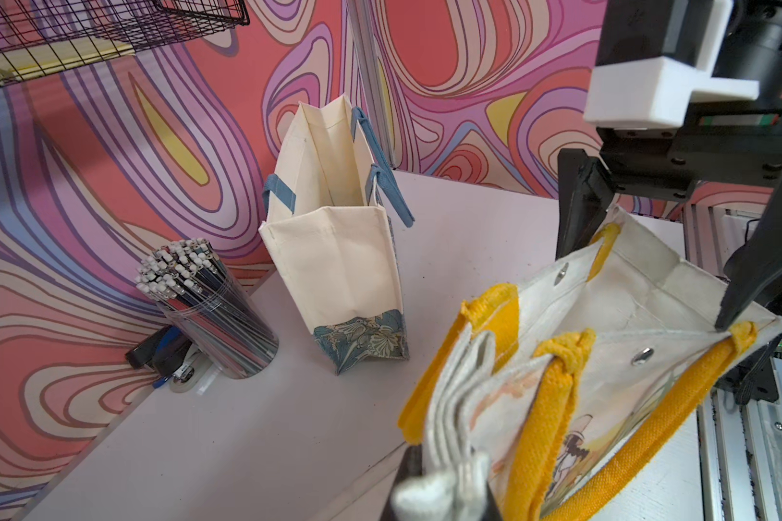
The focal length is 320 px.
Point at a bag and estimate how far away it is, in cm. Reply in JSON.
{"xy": [327, 233], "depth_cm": 32.9}
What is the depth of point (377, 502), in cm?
36.6
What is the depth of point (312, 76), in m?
0.649
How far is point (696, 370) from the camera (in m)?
0.176
